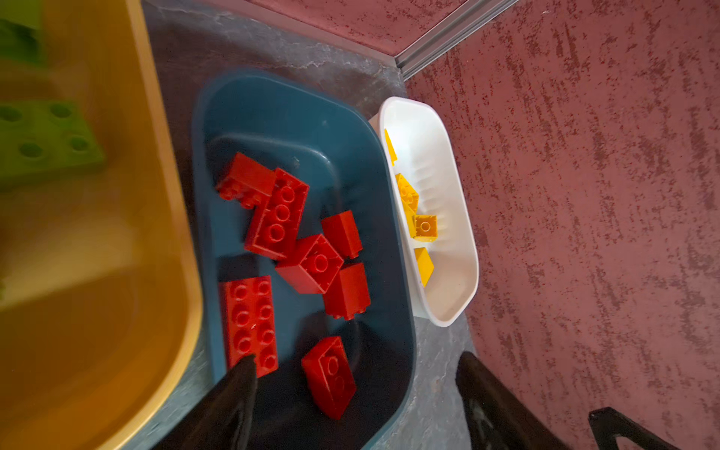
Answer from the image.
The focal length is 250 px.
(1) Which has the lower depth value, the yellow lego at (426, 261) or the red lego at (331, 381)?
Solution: The red lego
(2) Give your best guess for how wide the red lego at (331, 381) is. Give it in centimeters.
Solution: About 3.8 centimeters
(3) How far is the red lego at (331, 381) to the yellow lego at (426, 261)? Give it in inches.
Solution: About 7.1 inches
